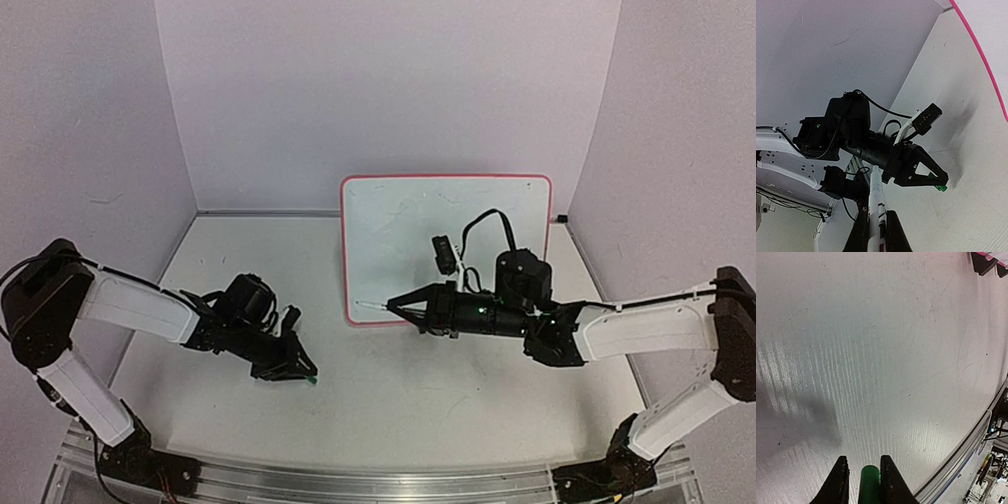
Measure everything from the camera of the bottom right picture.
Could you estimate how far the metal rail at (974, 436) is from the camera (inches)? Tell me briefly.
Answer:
About 13.7 in from the camera.
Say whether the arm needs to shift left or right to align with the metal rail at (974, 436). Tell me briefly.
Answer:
Right!
